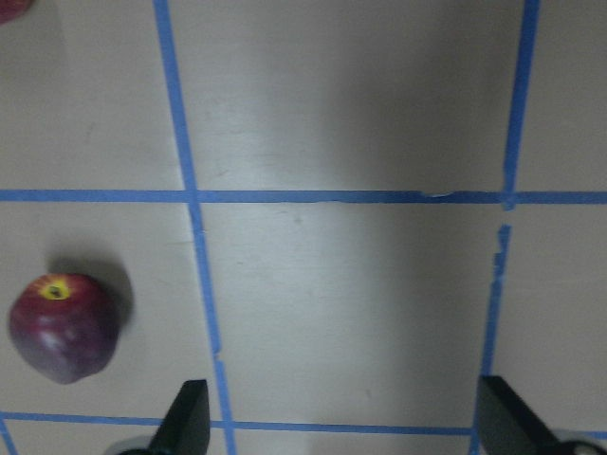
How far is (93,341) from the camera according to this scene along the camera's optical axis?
0.339 m

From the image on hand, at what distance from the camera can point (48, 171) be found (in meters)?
0.338

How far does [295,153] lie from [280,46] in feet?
0.238

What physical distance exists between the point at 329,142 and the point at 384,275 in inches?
4.64

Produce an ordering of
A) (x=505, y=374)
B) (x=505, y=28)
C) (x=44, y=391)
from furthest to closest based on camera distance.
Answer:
(x=44, y=391) > (x=505, y=374) > (x=505, y=28)

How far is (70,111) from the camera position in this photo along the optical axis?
319 mm

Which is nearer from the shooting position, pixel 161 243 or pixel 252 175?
pixel 252 175

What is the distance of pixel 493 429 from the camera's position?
13.3 cm

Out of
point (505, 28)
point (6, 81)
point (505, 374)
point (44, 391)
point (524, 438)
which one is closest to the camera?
point (524, 438)

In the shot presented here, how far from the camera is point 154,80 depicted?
0.307m

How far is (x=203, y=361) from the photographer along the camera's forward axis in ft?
1.325

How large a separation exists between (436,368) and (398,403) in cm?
5.2

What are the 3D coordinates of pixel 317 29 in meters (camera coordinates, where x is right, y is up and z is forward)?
(0.007, 0.131, 0.289)

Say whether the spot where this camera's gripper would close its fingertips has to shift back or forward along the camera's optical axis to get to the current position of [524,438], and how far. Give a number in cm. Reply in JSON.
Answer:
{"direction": "back", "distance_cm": 4.8}

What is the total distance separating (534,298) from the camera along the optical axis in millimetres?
359

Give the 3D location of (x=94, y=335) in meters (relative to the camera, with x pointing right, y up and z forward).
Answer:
(-0.163, -0.082, 0.339)

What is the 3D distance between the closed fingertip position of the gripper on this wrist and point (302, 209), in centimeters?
19.4

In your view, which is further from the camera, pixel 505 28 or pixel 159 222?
pixel 159 222

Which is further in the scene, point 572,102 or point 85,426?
point 85,426

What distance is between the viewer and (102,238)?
0.359 m

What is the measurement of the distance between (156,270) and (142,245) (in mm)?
25

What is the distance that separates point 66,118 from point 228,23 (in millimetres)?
138

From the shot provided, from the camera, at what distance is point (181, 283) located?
0.372m

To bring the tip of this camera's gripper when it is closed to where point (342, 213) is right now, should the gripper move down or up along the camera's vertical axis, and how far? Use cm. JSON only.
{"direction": "up", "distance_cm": 6.9}

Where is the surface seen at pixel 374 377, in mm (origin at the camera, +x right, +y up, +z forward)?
(62, -135, 401)

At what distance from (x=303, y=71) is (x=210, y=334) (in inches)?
9.29

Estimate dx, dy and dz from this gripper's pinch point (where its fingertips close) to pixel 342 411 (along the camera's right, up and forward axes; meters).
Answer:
(0.023, -0.117, 0.259)
